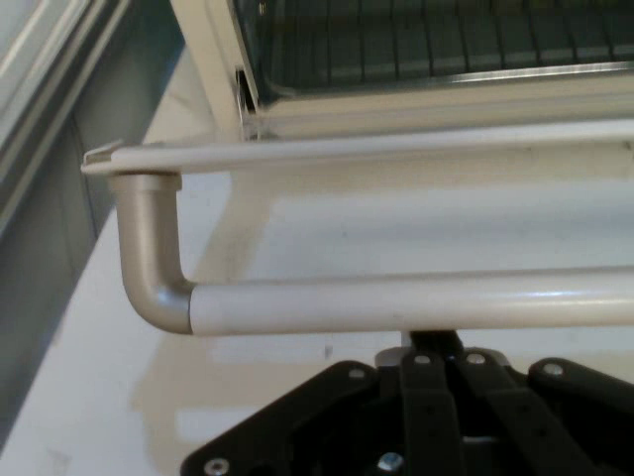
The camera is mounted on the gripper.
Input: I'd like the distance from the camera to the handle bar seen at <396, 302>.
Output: 0.166 m
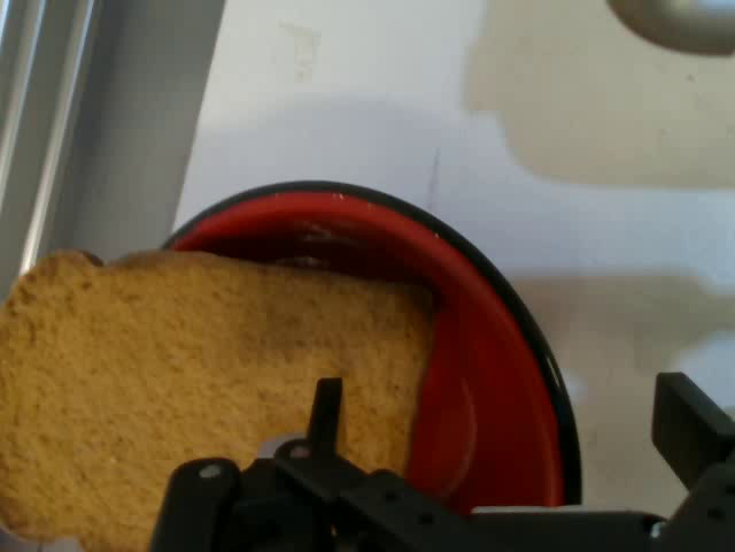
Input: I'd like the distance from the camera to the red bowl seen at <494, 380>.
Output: 0.211 m
